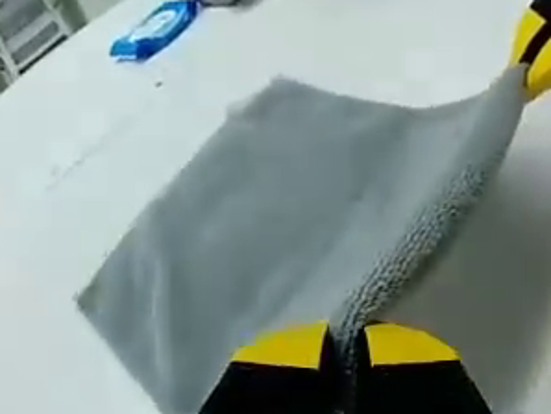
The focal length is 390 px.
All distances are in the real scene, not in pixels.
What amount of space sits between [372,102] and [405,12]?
213mm

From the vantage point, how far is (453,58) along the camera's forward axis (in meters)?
0.394

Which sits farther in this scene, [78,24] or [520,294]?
[78,24]

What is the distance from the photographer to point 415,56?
0.417m

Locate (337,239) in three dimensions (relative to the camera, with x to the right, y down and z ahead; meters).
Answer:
(0.047, 0.025, 0.303)

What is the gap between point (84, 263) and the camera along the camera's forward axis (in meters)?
0.377

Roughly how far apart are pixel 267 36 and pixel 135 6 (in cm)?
54.0

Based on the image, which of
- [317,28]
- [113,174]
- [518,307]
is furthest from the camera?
[317,28]

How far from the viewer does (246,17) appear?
0.611m

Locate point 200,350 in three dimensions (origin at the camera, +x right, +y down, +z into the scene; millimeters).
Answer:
(-60, 108, 280)

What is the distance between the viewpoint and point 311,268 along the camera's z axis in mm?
294

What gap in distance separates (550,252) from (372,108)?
0.726 ft

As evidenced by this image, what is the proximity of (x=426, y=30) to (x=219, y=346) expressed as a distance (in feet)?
1.446

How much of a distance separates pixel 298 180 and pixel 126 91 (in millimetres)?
374

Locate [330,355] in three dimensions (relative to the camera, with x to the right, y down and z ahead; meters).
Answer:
(0.013, 0.040, 0.099)

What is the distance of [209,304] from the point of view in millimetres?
302

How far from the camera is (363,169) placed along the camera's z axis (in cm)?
33.4

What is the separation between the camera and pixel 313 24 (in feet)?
1.737

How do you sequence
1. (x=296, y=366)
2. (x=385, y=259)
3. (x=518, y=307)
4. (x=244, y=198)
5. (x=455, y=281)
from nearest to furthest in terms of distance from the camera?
(x=296, y=366)
(x=385, y=259)
(x=518, y=307)
(x=455, y=281)
(x=244, y=198)

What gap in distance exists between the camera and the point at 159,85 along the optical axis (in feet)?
1.788

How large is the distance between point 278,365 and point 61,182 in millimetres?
493

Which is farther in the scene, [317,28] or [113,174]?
[317,28]

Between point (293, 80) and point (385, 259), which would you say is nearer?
point (385, 259)
